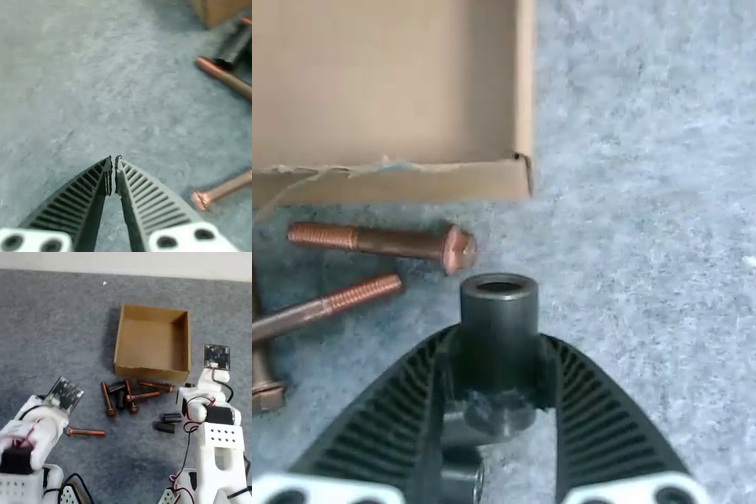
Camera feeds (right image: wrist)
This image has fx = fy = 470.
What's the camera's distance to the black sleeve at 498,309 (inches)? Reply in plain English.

The black sleeve at 498,309 is at a depth of 4.4 in.

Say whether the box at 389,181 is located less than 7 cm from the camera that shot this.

No

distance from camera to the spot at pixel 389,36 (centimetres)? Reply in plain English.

The spot at pixel 389,36 appears at a camera distance of 21.0 cm.

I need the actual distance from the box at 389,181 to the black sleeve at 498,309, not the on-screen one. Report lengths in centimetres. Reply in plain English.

The box at 389,181 and the black sleeve at 498,309 are 7.3 cm apart.

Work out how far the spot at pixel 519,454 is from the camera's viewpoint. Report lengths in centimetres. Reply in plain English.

The depth of the spot at pixel 519,454 is 18.2 cm.

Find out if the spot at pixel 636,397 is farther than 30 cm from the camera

No

